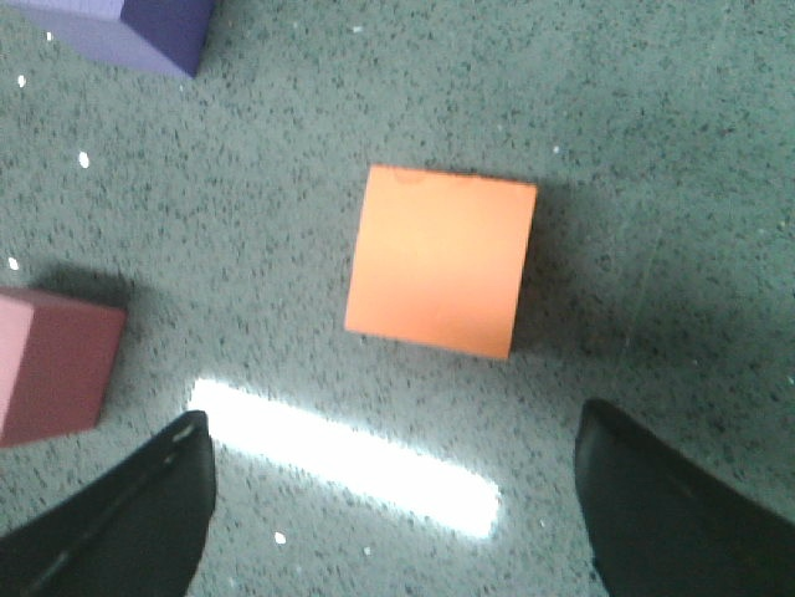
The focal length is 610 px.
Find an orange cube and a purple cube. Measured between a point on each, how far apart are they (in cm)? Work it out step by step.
Orange cube: pixel (442, 236), depth ≈ 21.4 cm
Purple cube: pixel (155, 36), depth ≈ 26.6 cm
Gap across the image ≈ 15.0 cm
Depth gap = 26.6 - 21.4 = 5.2 cm
Distance = sqrt(gap across the image^2 + depth gap^2) = sqrt(15.0^2 + 5.2^2) = 15.9 cm
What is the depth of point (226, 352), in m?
0.287
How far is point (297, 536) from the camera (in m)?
0.274
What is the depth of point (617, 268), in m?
0.260
